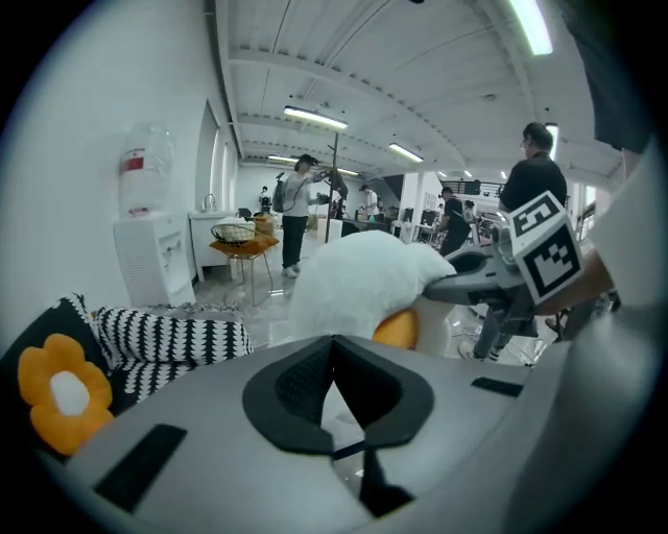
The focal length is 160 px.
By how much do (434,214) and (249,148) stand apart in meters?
6.45

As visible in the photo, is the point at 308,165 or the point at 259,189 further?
the point at 259,189

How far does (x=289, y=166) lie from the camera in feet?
17.64

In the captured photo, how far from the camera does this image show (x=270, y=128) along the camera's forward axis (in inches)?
132.87

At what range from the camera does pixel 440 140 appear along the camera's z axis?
9.235ft

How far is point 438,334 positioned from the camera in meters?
0.17

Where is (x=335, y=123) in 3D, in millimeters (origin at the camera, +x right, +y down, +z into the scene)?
(7, -2728, 2561)

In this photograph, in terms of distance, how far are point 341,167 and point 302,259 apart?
14.768 ft

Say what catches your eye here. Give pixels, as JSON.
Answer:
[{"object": "pillow", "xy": [355, 276]}]

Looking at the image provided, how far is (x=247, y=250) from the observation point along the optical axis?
1.26 metres

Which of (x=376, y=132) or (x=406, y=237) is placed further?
(x=406, y=237)

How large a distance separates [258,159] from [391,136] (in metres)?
4.57

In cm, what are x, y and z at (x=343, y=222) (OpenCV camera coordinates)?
(18.0, -80.0, 323.2)

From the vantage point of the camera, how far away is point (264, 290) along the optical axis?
169.9 centimetres

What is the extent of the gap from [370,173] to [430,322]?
664.7 centimetres

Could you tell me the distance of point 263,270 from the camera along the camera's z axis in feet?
7.29

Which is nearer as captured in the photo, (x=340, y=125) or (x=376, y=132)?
(x=340, y=125)

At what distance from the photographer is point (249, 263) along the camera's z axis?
2419 mm
